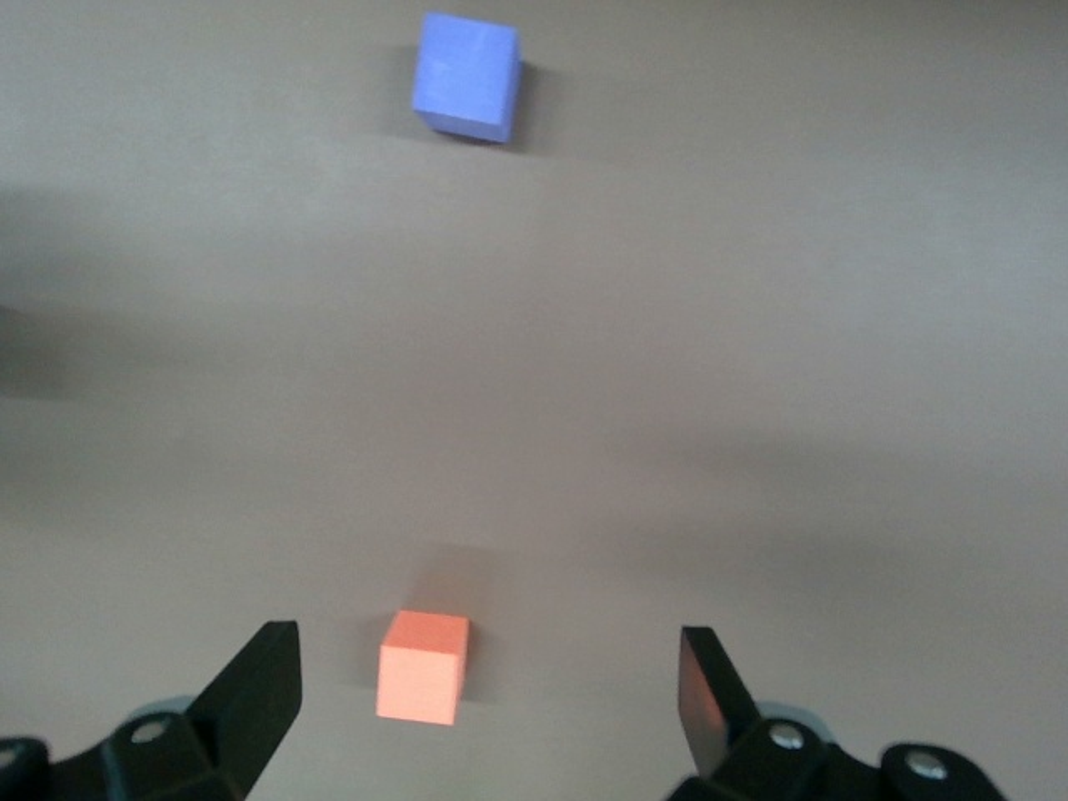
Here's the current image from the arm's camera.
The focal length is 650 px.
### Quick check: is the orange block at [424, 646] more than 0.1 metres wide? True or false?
False.

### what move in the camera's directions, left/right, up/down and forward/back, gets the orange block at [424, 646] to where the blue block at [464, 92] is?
0.042 metres to the right; 0.396 metres up; 0.089 metres back.

